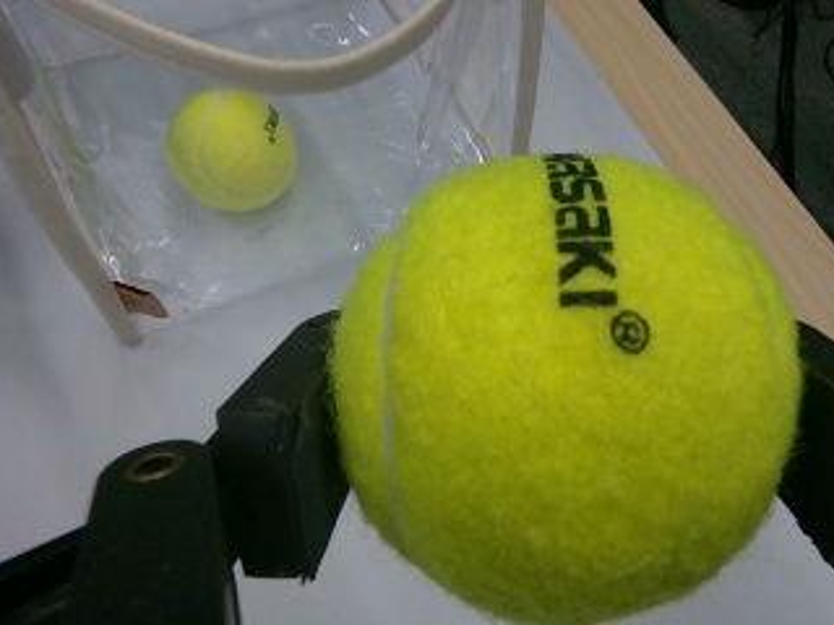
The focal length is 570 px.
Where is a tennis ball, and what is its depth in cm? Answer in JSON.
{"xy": [566, 371], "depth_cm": 6.1}
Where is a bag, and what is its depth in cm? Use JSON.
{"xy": [183, 253], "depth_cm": 32.8}
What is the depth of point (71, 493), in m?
0.27
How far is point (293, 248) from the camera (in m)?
0.34
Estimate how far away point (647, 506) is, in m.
0.06
